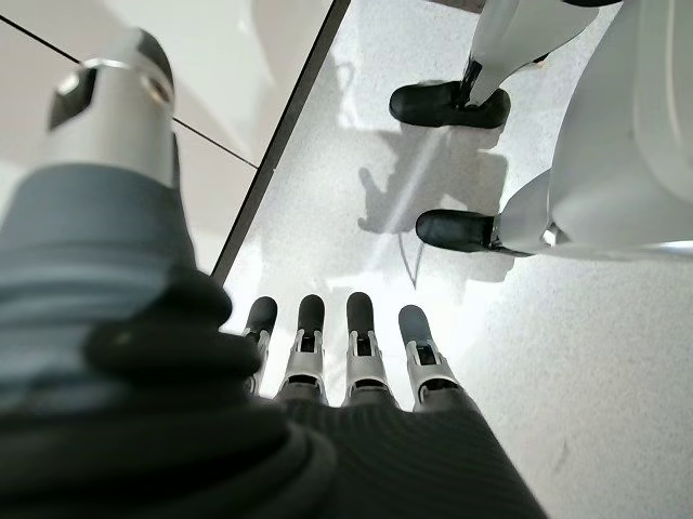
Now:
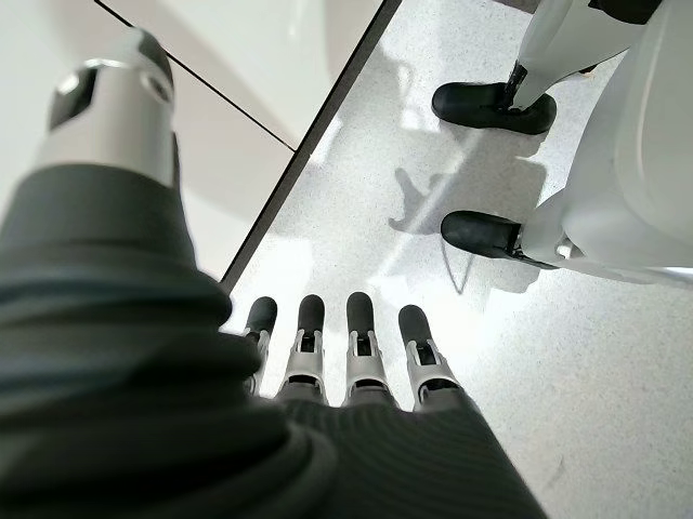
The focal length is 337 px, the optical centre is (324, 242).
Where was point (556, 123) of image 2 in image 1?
[511, 115]
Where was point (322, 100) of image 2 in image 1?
[280, 113]
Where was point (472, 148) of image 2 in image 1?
[435, 147]
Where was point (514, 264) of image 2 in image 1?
[492, 256]
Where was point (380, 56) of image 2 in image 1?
[332, 65]
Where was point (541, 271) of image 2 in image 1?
[516, 260]
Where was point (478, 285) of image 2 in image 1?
[460, 281]
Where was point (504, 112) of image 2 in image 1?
[461, 110]
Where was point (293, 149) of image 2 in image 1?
[256, 166]
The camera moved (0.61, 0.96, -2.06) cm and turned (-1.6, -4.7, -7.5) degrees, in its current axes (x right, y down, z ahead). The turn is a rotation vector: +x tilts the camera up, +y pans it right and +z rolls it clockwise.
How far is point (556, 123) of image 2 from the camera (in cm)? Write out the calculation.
Same point in image 1: (511, 115)
Lens distortion: too large to triangulate
Depth by eye ≈ 56.8 cm
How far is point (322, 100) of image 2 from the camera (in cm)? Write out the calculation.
Same point in image 1: (280, 113)
Lens distortion: small
With the camera's turn undone = (280, 113) rotated by (1.6, 4.7, 7.5) degrees = (325, 100)
Shift in x = 325 − 322 = 3 px, too small to triangulate
Depth by eye ≈ 58.9 cm
